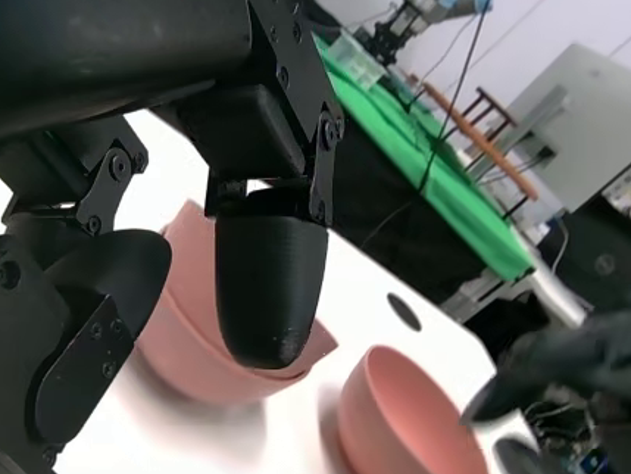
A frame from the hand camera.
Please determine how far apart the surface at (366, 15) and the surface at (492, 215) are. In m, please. 0.96
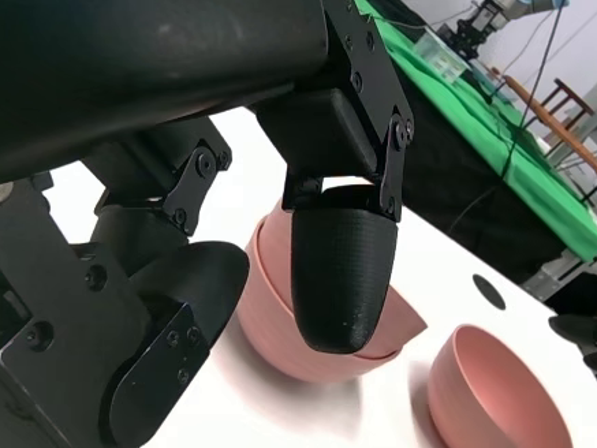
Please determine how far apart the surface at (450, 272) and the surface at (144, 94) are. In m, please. 0.61
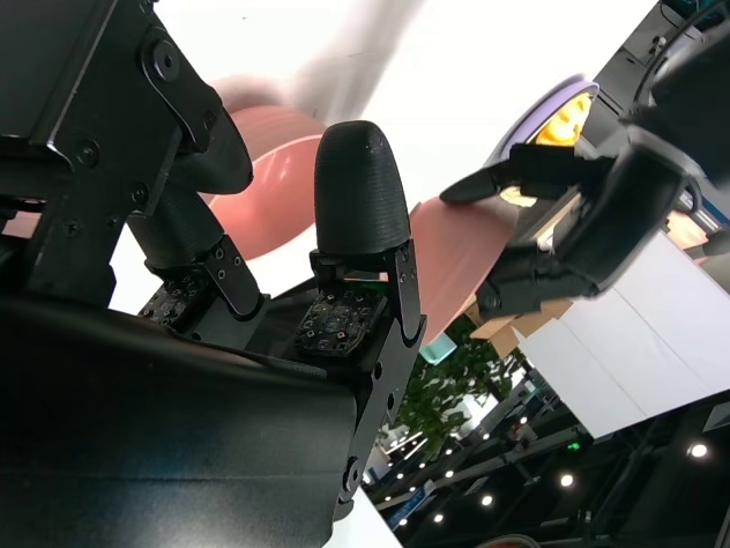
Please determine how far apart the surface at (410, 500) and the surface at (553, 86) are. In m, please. 4.90
